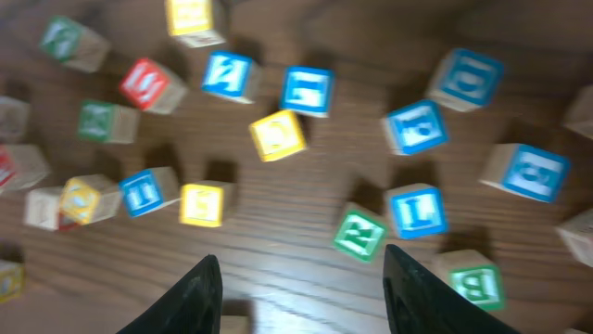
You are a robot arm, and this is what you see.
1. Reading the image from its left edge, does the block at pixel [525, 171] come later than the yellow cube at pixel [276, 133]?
Yes
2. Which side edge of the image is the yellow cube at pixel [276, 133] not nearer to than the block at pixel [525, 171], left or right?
Right
